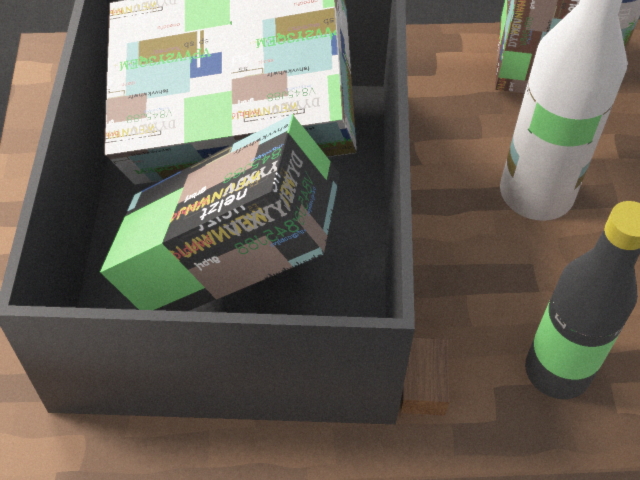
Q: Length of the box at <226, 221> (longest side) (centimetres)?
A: 20.1 centimeters
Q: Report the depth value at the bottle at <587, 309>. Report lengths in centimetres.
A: 70.9 centimeters
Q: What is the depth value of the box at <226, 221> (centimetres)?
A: 69.2 centimeters
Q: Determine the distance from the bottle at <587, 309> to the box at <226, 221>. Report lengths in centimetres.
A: 27.8 centimeters
